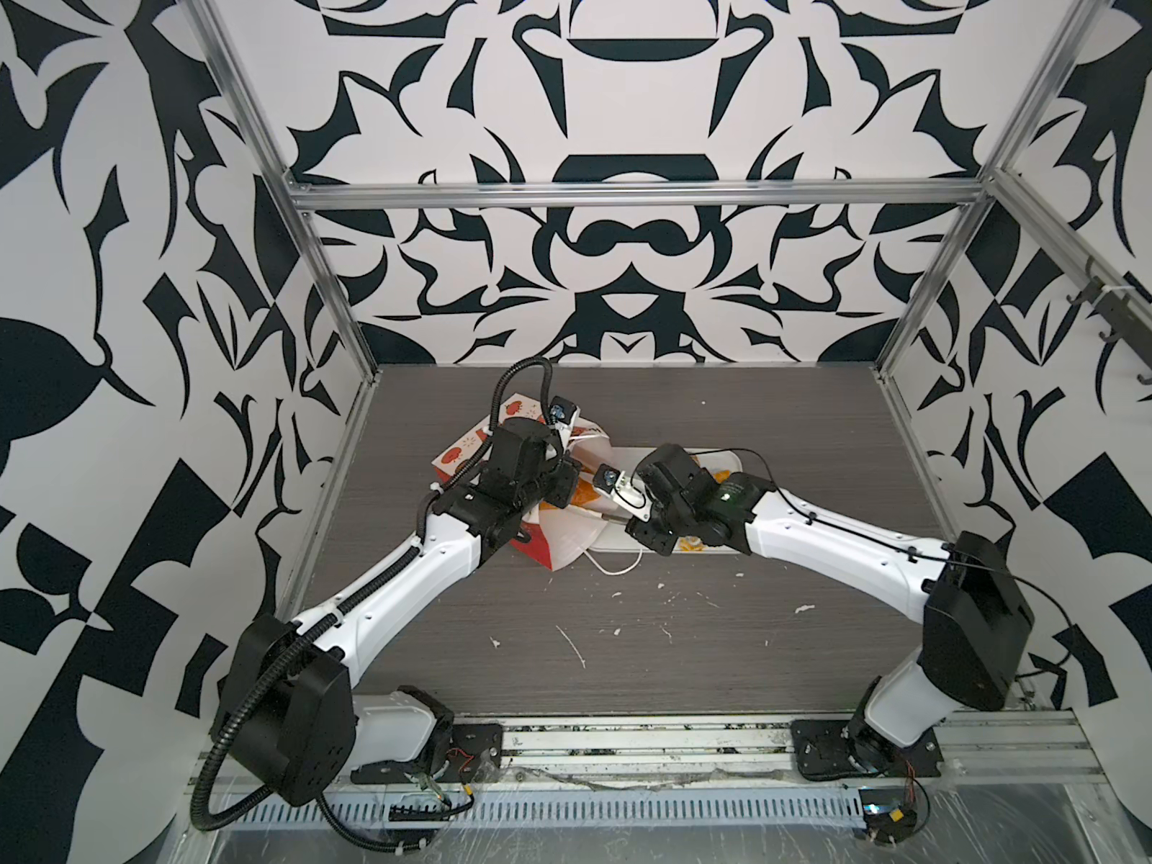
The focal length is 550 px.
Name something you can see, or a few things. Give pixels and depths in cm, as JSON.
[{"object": "black corrugated cable hose", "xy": [199, 792], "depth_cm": 35.4}, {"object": "white slotted cable duct", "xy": [616, 806], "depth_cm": 71.5}, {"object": "small circuit board", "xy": [889, 816], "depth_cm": 71.1}]
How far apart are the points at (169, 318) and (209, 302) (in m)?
0.08
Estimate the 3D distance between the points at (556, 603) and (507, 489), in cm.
34.7
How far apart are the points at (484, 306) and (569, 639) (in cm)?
68.5
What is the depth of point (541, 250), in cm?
106.0
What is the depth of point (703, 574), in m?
0.93
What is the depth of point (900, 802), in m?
0.72
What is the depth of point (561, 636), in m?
0.86
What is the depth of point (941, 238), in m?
1.03
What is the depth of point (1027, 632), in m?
0.48
